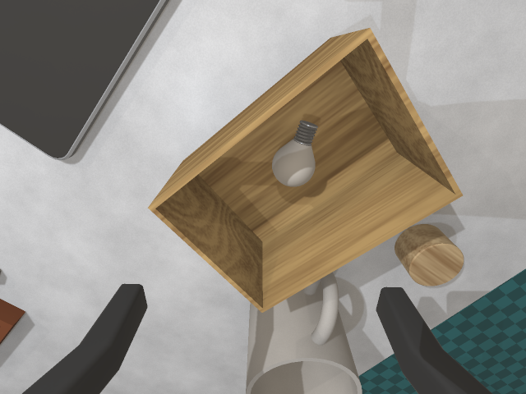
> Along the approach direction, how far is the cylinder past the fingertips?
roughly 8.1 cm
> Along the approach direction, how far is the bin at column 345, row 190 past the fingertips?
roughly 10.0 cm
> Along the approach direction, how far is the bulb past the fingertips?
roughly 8.1 cm
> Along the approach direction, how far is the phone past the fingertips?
roughly 10.0 cm
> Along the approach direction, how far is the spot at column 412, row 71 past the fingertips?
roughly 11.1 cm
